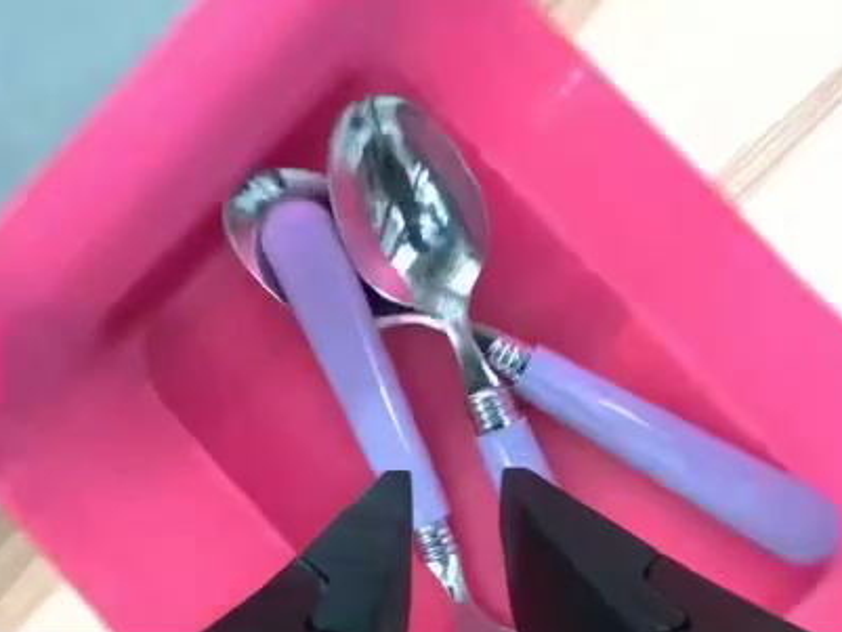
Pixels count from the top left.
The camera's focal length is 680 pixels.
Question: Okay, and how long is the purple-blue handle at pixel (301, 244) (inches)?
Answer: 3.3 inches

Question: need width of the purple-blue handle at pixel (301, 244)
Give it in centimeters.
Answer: 1.5 centimeters

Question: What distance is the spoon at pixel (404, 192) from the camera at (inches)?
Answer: 5.8 inches

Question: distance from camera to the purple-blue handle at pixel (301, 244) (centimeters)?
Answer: 15.8 centimeters

